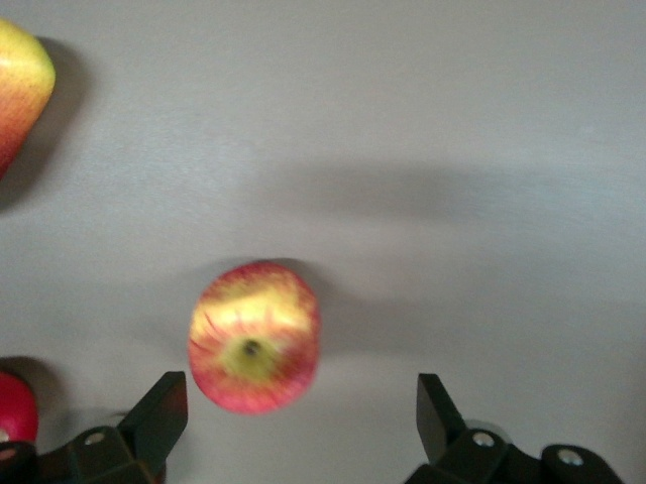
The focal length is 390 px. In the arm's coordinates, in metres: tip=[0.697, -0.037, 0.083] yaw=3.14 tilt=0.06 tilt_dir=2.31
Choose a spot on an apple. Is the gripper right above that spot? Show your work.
Apple: pixel (254, 330)
Spot straight below the gripper: (302, 370)
Gap right in the picture ≈ -0.021 m
Gap up in the picture ≈ 0.021 m
Picture right, in the arm's axes = (cos(yaw), sin(yaw)) = (cos(3.14), sin(3.14)) = (-1.000, 0.002)
Picture up, in the arm's axes = (-sin(yaw), cos(yaw)) = (-0.002, -1.000)
Move = gap right × picture right + gap up × picture up = -0.021 × (-1.000, 0.002) + 0.021 × (-0.002, -1.000) = (0.021, -0.021) m
New position = tip + move = (0.697, -0.037) + (0.021, -0.021) = (0.718, -0.058) m
Distance to move = √(0.021² + (-0.021)²) = 0.030 m
Lined up (within 0.02 m)? 0.030 ≥ 0.02, so no
